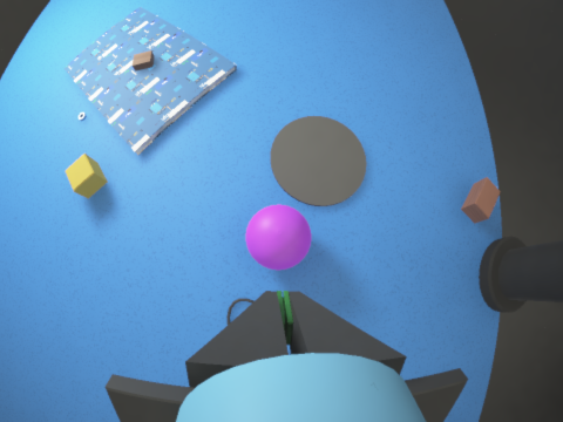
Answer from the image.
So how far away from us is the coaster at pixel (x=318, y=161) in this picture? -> 29.3 cm.
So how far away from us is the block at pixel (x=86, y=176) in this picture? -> 25.1 cm.
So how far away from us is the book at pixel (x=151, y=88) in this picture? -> 30.1 cm.
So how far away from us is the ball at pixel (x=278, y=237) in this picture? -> 22.1 cm.
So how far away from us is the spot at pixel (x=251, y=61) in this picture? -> 32.5 cm.
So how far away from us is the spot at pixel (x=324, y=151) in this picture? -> 29.5 cm.
